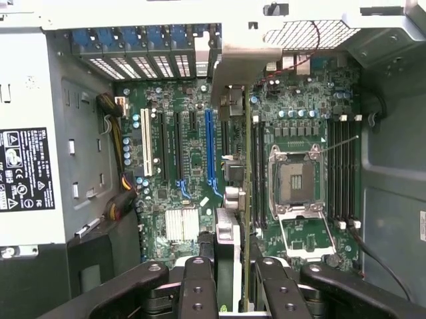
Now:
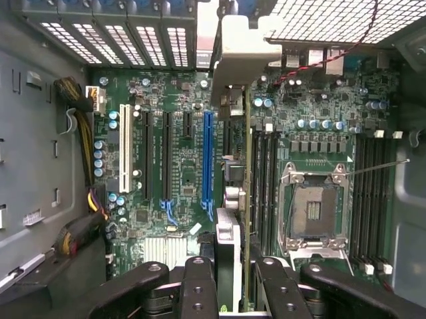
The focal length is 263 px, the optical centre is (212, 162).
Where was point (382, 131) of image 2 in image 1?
[345, 116]
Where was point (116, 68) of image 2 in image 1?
[135, 81]
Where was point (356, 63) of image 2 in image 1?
[323, 63]
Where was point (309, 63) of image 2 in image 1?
[283, 67]
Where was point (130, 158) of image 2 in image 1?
[151, 149]
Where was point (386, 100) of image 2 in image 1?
[350, 90]
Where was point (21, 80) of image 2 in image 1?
[79, 98]
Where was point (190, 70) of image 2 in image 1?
[192, 78]
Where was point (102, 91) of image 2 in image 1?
[126, 99]
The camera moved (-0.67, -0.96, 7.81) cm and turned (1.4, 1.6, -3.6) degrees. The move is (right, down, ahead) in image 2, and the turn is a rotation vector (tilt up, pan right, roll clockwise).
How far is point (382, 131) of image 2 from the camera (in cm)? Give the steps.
Match in image 1: (345, 116)
Lens distortion: small
With the camera's turn undone = (345, 116) rotated by (-1.4, -1.6, 3.6) degrees = (338, 131)
Shift in x = 338 − 382 = -44 px
Pixels from centre = 338 − 212 = 126 px
Depth = (focal length × move right − pixels from centre × move ahead) ÷ shift = (263 × (-0.67) − 126 × 7.81) ÷ (-44) = (-176.21 − 984.06) ÷ (-44) = -1160.27 ÷ (-44) = 26.4 cm
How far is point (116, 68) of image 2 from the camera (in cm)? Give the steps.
Match in image 1: (135, 81)
Lens distortion: small
With the camera's turn undone = (135, 81) rotated by (-1.4, -1.6, 3.6) degrees = (133, 82)
Shift in x = 133 − 116 = 17 px
Pixels from centre = 133 − 212 = -79 px
Depth = (focal length × move right − pixels from centre × move ahead) ÷ shift = (263 × (-0.67) − (-79) × 7.81) ÷ 17 = (-176.21 − (-616.99)) ÷ 17 = 440.78 ÷ 17 = 25.9 cm
